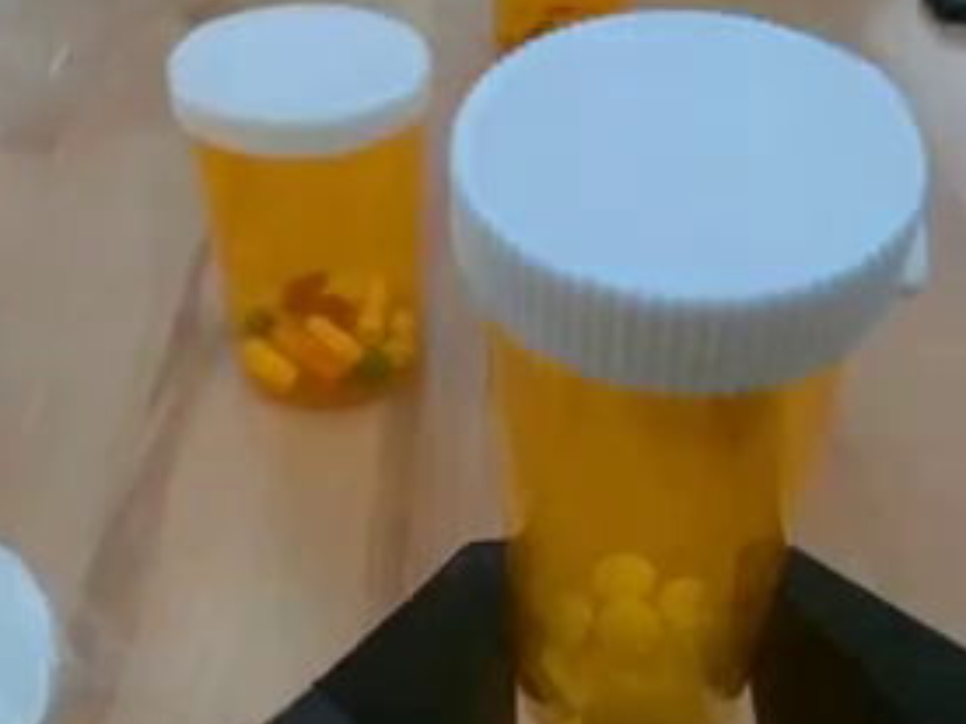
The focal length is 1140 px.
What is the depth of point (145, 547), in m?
0.198
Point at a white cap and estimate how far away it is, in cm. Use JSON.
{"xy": [684, 152], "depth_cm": 6.0}
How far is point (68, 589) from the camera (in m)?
0.190
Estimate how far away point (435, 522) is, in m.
0.205
